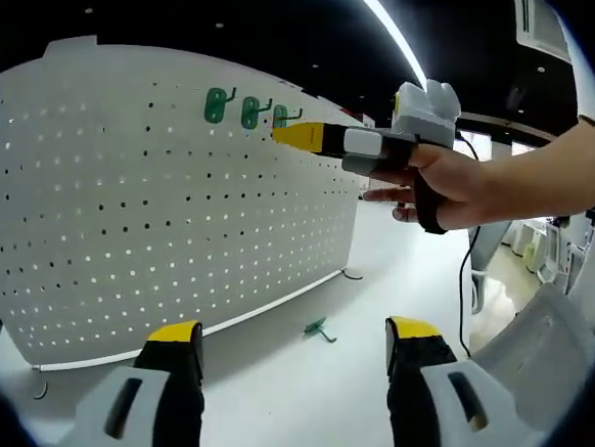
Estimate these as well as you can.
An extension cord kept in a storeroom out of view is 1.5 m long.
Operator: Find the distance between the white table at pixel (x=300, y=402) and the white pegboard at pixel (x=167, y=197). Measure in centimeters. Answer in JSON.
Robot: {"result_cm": 27.9}
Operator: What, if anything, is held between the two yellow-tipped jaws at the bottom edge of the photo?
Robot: Nothing is held between those two jaws; they are open and apart.
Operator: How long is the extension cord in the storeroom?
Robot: 1.5 m
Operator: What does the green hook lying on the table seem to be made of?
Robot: Plastic or painted metal
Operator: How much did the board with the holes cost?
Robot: The photo can't show what the board cost.
